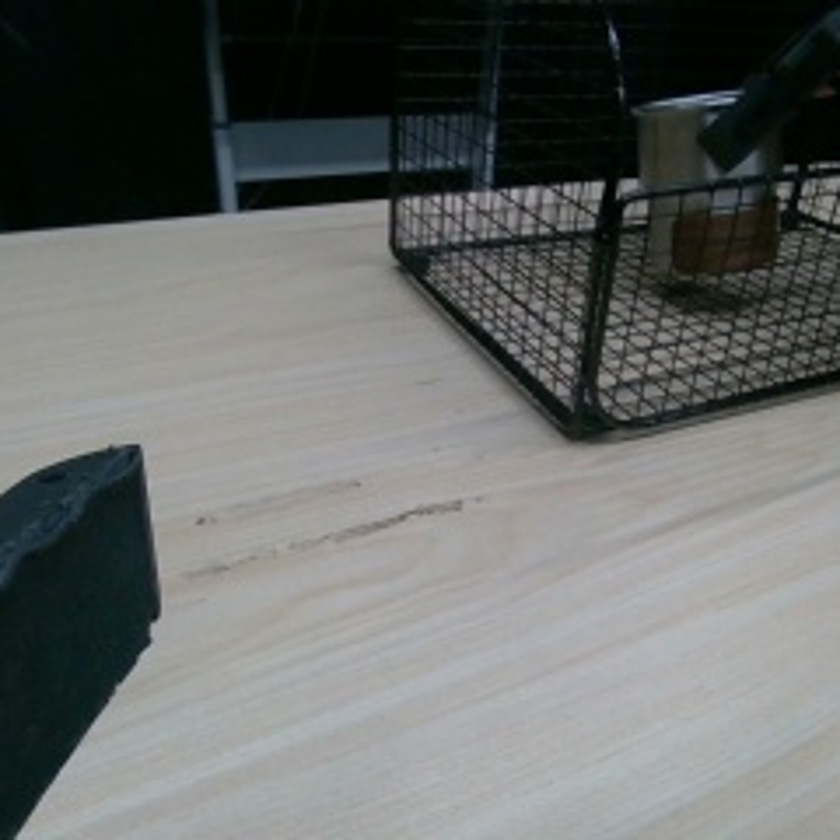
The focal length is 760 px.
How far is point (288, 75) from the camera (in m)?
2.161
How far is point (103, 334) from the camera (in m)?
0.367
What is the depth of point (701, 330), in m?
0.390
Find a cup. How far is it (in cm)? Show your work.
Pixel: (715, 222)
Opposite edges: (703, 97), (717, 271)
Apparent size = √((717 - 703)² + (271 - 97)²) = 175 px
Physical size ≈ 8.7 cm
Distance from the camera = focal length × physical size / apparent size = 760 × 8.7 / 175 = 37.8 cm
